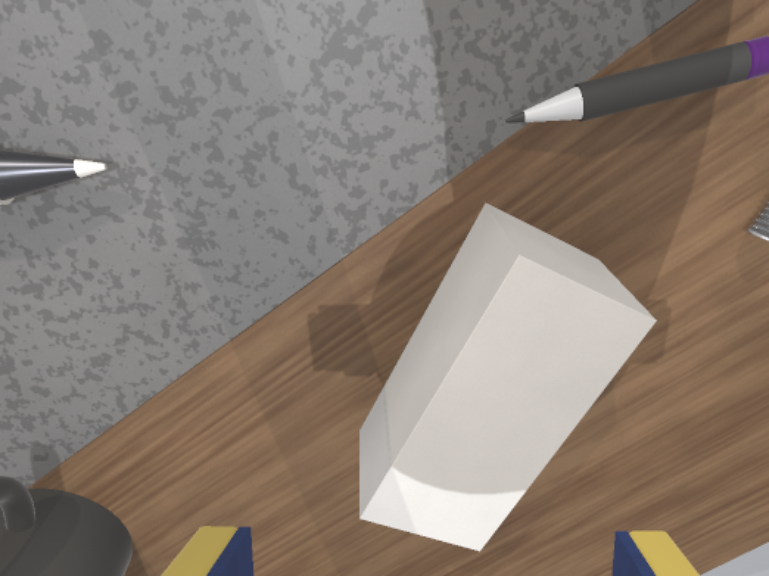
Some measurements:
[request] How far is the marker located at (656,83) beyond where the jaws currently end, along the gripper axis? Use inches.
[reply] Close to 3.9 in.
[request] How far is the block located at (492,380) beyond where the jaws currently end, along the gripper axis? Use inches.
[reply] Close to 3.3 in.
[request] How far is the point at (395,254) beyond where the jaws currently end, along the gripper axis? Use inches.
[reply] Close to 4.7 in.
